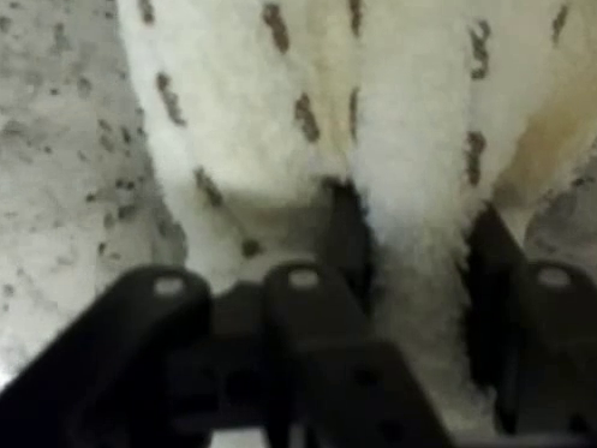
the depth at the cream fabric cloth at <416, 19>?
Maybe 14.1 cm.
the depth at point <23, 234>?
Maybe 17.7 cm.
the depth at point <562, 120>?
Maybe 15.1 cm.
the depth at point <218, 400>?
Maybe 12.3 cm.
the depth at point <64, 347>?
Maybe 10.7 cm.
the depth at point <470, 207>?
Maybe 14.5 cm.
